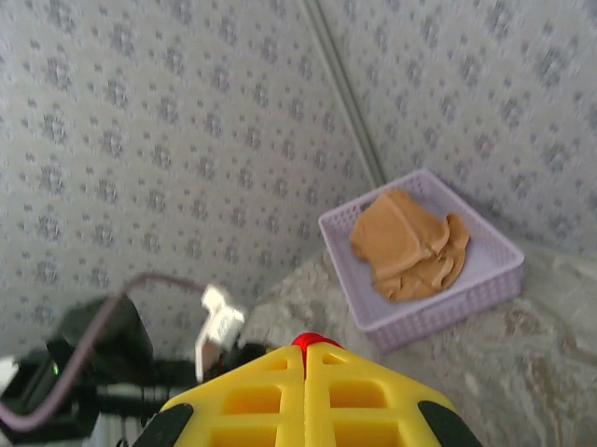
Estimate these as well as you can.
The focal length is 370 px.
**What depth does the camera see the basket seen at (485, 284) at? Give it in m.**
0.512 meters

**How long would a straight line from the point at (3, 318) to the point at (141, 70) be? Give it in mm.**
504 millimeters

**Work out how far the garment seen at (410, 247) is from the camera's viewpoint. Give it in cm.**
66.7 centimeters

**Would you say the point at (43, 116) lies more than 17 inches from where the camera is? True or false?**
true

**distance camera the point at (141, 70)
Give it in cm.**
62.6 centimeters

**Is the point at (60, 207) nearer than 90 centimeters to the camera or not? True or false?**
true

